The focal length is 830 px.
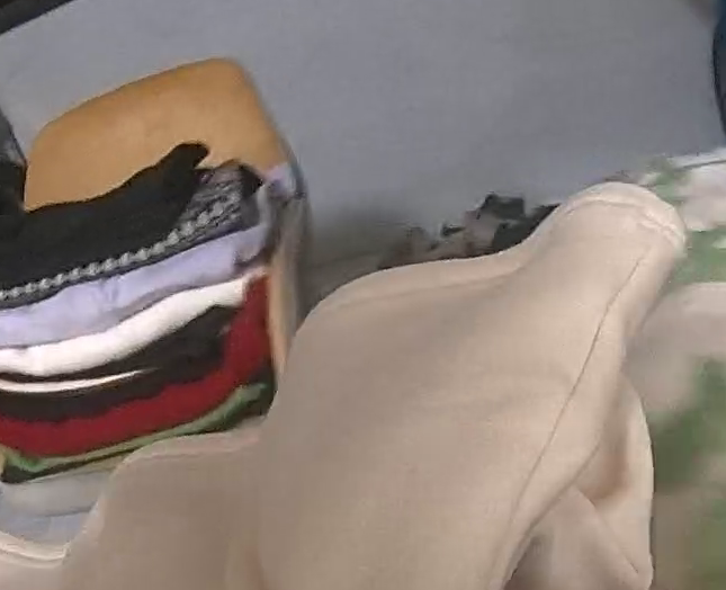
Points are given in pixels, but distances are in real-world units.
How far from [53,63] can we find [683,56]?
1734 millimetres

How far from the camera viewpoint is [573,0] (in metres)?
1.98

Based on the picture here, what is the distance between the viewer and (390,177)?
2.31 m

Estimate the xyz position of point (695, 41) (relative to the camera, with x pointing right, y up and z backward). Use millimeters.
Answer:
(831, 667, -1957)

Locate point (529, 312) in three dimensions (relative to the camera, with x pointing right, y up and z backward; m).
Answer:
(0.027, -0.003, -0.134)

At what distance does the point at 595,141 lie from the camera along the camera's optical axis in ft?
7.04

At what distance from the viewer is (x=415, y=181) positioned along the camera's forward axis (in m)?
2.30

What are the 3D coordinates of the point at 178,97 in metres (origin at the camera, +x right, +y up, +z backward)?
(-0.300, 0.330, -1.337)

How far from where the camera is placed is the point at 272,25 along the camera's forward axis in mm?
2163

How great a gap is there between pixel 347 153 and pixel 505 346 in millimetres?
2207

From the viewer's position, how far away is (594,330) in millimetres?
128

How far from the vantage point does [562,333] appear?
0.13m

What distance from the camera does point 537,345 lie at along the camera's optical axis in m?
0.13

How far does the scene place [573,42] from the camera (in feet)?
6.67
